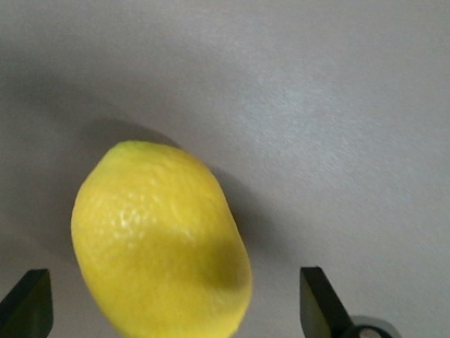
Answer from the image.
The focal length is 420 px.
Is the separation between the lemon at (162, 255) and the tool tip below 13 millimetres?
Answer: No.
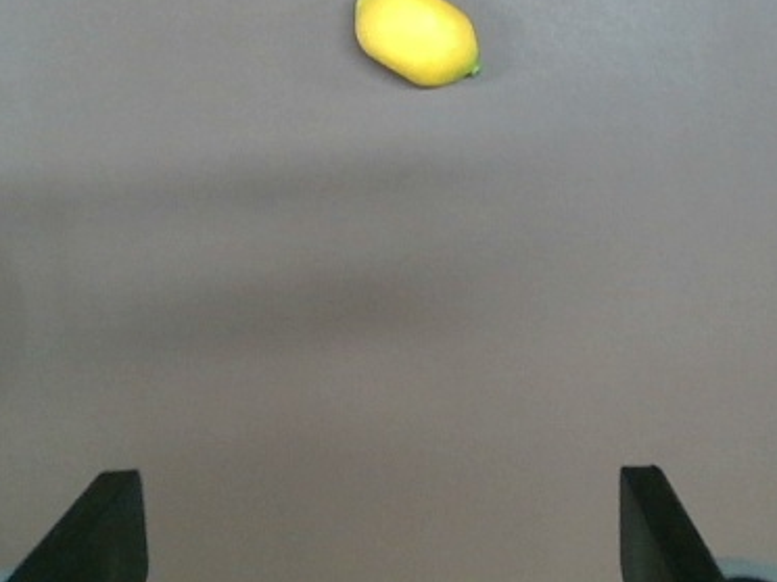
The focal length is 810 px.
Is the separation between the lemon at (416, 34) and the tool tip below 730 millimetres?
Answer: Yes.
